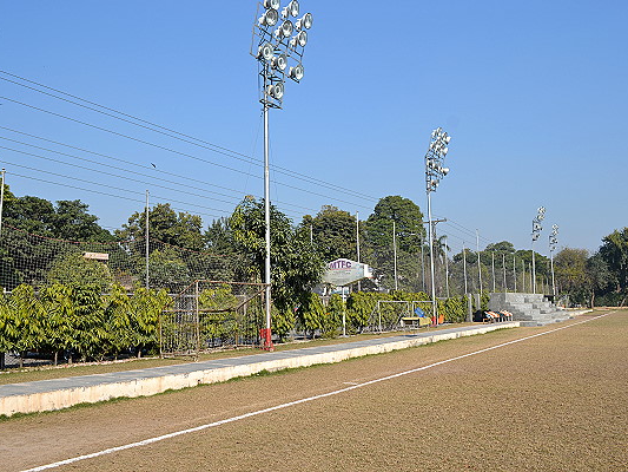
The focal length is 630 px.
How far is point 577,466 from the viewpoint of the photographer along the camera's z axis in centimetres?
537

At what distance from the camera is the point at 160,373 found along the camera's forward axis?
11.9 m

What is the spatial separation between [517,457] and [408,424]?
6.23 feet

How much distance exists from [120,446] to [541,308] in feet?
167

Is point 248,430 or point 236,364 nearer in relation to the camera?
point 248,430

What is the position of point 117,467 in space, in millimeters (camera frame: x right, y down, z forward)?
(-1761, 2073, 5599)

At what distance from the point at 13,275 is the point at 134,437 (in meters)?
26.5

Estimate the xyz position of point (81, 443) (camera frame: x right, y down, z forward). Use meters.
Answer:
(-2.53, 2.25, 6.80)

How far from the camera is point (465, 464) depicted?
5.51 meters

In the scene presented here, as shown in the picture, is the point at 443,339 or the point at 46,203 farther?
the point at 46,203

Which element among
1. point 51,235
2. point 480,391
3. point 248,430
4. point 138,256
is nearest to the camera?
point 248,430

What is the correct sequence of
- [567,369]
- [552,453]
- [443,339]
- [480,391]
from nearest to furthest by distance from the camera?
[552,453] → [480,391] → [567,369] → [443,339]

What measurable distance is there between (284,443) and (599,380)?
7.23 meters

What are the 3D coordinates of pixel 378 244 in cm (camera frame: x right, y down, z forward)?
(769, 105, 7492)

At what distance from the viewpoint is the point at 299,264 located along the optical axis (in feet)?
72.2

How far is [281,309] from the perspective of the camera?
21716mm

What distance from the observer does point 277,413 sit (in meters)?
8.51

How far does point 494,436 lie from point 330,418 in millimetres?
2173

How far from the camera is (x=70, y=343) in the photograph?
14.0m

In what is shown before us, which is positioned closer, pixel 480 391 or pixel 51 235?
pixel 480 391

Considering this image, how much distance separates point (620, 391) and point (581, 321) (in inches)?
1464

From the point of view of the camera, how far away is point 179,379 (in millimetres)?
11423

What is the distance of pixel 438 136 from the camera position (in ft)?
121
